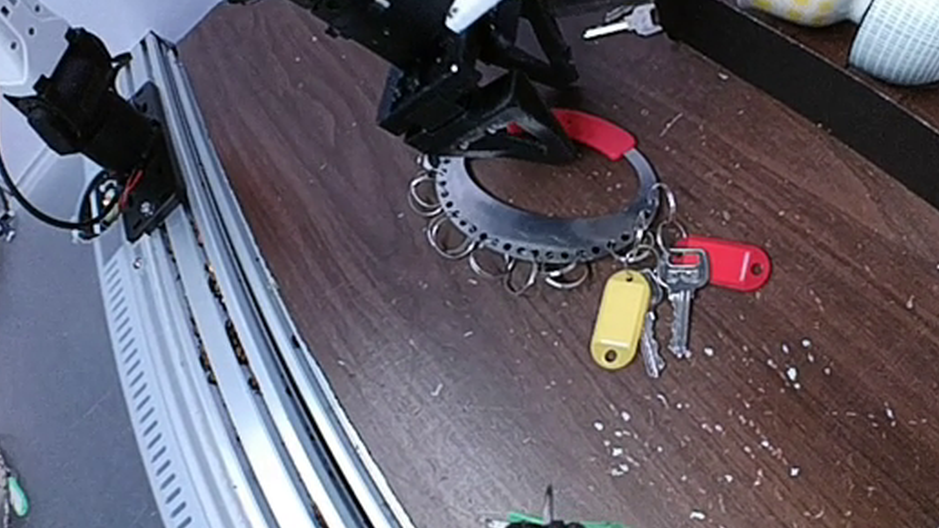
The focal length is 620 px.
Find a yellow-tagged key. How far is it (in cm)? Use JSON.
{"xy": [623, 309], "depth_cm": 29.1}
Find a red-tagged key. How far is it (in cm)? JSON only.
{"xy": [740, 267], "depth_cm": 28.5}
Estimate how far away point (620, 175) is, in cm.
33.0
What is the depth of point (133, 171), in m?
0.462
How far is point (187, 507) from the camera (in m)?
0.315
